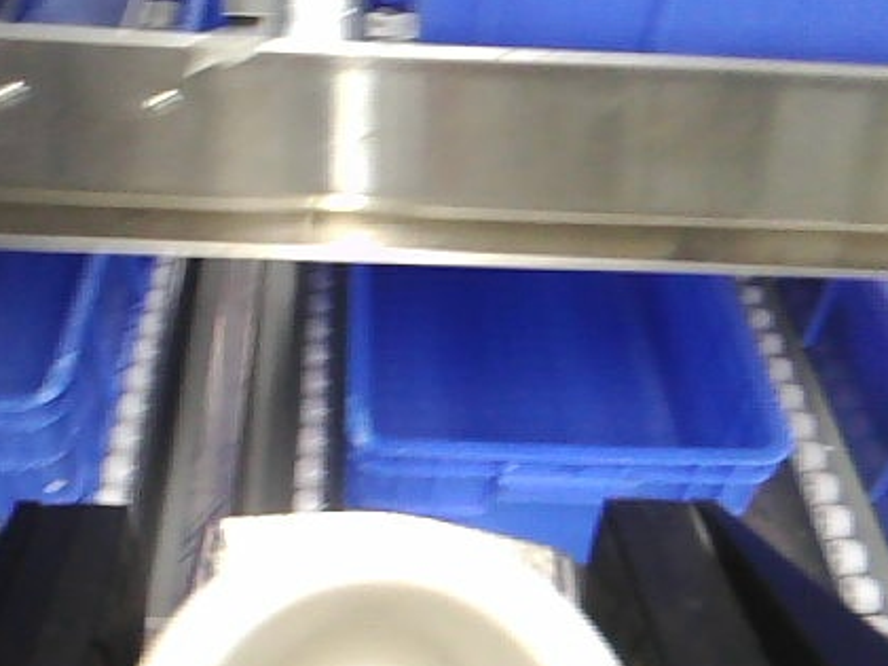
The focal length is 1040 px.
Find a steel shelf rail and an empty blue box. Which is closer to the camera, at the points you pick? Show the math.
Steel shelf rail: pixel (364, 136), depth ≈ 41.7 cm
Empty blue box: pixel (555, 377), depth ≈ 97.1 cm
Compare the depths: 41.7 < 97.1
Closer: steel shelf rail
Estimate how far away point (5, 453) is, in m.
0.80
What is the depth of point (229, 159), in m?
0.42
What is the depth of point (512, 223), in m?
0.45
